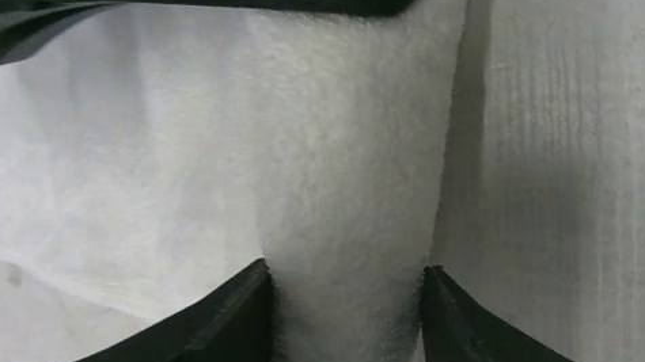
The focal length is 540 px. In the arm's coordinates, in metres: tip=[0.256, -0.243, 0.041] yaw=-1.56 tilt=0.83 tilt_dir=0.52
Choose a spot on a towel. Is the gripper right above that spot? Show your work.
Towel: pixel (169, 147)
Going straight down, the gripper lands at: (348, 276)
Gap right in the image ≈ -0.098 m
Gap up in the image ≈ 0.031 m
Image right, in the arm's axes = (cos(yaw), sin(yaw)) = (cos(-1.56), sin(-1.56)) = (0.011, -1.000)
Image up, in the arm's axes = (-sin(yaw), cos(yaw)) = (1.000, 0.011)
Move = gap right × image right + gap up × image up = -0.098 × (0.011, -1.000) + 0.031 × (1.000, 0.011) = (0.030, 0.098) m
Goal = tip + move = (0.256, -0.243) + (0.030, 0.098) = (0.286, -0.145) m
Length of the move = √(0.030² + 0.098²) = 0.102 m
Lined up (within 0.02 m)? 0.102 ≥ 0.02, so no
